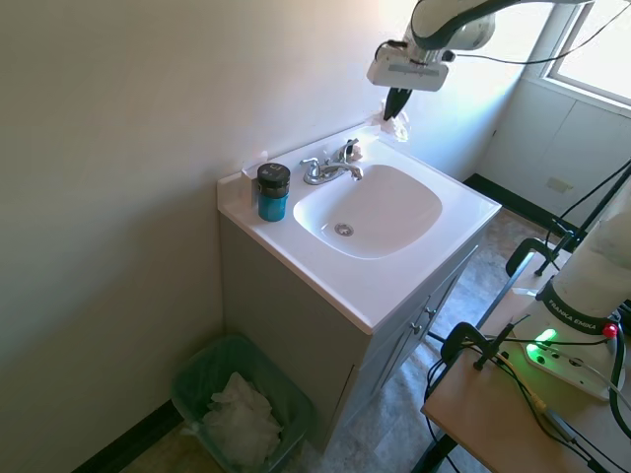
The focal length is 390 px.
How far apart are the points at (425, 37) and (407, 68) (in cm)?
17.5
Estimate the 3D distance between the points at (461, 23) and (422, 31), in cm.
7.0
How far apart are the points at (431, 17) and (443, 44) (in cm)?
5.6
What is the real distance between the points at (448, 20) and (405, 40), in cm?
18.6
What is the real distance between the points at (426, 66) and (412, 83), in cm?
4.6
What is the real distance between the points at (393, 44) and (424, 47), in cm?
13.2
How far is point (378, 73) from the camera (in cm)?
86.8
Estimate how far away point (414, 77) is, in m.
0.909
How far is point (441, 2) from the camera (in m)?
0.678
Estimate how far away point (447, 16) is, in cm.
67.6
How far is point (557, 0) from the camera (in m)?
0.600
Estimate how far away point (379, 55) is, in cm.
85.3
